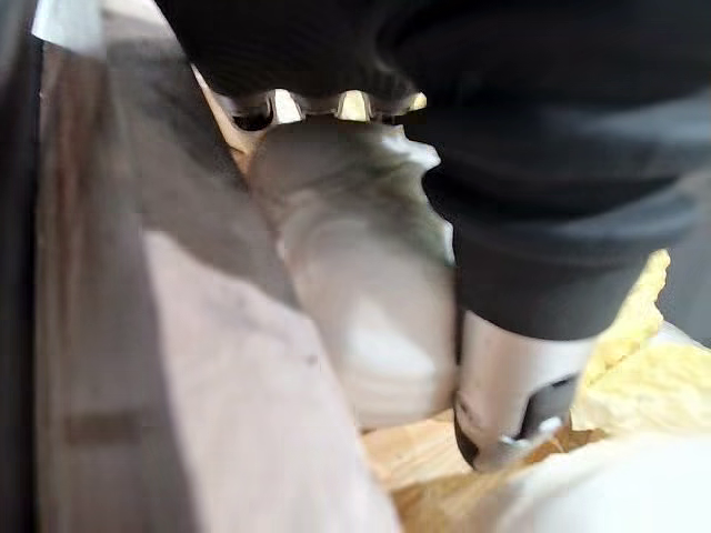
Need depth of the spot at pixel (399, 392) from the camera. 8.0cm
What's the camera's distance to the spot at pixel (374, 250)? 7.9cm
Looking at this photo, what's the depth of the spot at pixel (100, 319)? 6.4cm
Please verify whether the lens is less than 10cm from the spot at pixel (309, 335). Yes
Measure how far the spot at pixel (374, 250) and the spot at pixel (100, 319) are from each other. 5.6cm
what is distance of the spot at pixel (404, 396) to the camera 8.1cm
